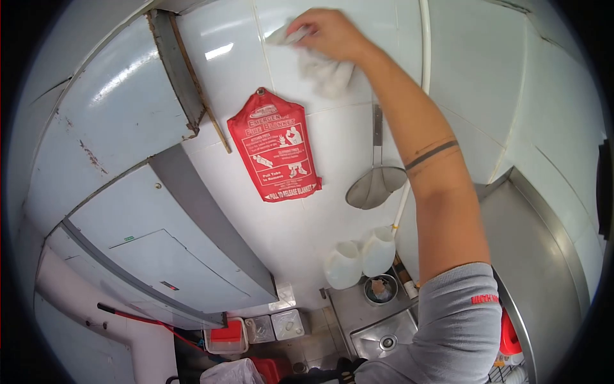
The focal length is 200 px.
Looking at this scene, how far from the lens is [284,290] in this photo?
150.9 centimetres

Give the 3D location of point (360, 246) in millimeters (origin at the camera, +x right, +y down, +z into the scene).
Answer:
(241, 276, 919)

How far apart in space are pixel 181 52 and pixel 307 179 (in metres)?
0.39

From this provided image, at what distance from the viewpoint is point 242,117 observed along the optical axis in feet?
1.16

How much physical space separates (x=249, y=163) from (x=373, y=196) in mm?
380

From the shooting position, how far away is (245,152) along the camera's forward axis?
15.67 inches

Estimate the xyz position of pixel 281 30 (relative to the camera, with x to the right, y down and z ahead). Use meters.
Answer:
(-0.052, -0.280, 0.261)

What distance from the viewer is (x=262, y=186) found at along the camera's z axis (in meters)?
0.47

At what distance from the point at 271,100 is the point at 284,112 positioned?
3.7cm

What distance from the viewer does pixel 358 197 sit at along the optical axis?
0.58m

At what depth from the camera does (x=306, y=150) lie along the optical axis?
42.7 centimetres

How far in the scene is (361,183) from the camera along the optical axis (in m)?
0.54

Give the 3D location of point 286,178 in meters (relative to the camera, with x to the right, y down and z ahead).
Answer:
(-0.059, -0.027, 0.461)

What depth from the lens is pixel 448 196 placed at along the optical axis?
7.64 inches

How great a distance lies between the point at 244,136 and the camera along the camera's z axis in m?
0.37
